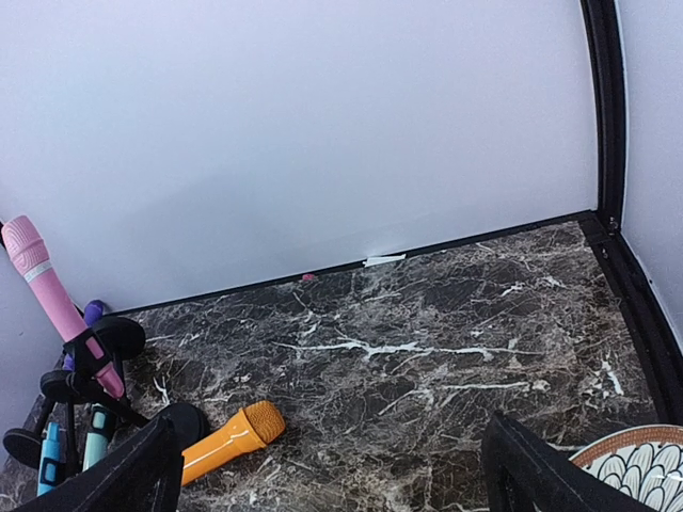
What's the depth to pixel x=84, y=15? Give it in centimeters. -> 34.1 centimeters.
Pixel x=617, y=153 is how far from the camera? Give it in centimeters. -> 33.9 centimeters.
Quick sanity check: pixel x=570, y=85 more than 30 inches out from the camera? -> No.
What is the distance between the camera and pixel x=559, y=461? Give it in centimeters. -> 6.3 centimeters.
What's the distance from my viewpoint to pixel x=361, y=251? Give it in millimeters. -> 543 millimeters.
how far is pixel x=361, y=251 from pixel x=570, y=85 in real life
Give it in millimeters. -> 368 millimeters.
